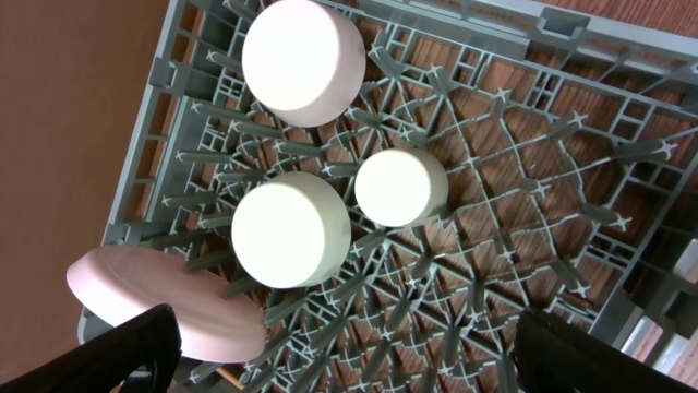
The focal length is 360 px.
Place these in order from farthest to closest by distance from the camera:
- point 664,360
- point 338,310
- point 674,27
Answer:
point 338,310 > point 674,27 > point 664,360

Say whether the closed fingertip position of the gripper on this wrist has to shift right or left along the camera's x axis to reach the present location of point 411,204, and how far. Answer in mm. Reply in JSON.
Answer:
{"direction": "right", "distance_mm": 49}

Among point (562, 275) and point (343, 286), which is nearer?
point (562, 275)

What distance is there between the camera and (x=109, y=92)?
417 millimetres

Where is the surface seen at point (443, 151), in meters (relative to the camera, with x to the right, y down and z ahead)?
(0.097, -0.044, 0.352)

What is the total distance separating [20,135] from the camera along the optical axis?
35.6cm

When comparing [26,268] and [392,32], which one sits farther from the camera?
[26,268]

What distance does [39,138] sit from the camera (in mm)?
371

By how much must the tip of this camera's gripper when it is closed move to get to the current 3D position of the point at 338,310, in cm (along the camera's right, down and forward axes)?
(-0.8, 9.5, 30.4)

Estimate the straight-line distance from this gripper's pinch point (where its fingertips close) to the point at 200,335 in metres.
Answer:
0.210

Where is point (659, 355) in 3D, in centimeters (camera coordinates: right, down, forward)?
(22.3, 11.4, 24.9)

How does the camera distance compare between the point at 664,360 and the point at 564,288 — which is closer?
the point at 664,360

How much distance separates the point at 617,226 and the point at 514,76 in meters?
0.160

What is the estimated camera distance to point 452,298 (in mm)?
356

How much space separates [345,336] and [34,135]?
0.397 meters

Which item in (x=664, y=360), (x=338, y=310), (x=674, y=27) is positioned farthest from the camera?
(x=338, y=310)

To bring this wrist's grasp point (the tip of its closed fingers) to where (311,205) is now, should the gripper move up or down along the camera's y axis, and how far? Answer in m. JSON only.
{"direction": "up", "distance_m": 0.025}

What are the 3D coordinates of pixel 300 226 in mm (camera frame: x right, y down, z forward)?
(-40, 28, 316)

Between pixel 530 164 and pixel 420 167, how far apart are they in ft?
0.445

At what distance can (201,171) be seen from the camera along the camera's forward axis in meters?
0.456

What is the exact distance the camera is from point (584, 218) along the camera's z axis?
0.311 metres

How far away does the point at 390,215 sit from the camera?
0.869 feet

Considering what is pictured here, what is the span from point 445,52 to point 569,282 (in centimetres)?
23.6

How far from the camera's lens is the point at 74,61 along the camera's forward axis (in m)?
0.372

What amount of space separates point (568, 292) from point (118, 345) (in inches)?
13.97

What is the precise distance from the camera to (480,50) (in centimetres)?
33.0
